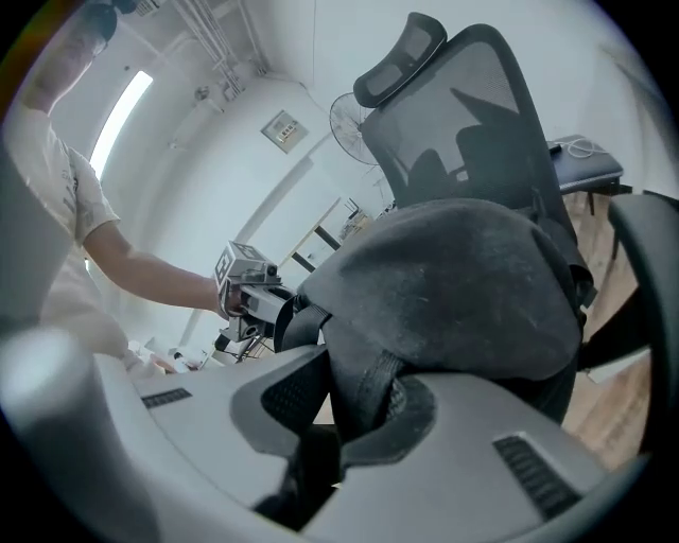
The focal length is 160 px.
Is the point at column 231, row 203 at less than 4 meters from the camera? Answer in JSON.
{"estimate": true}
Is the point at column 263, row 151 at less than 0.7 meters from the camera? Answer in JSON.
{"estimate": false}
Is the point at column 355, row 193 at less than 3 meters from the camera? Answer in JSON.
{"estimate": true}
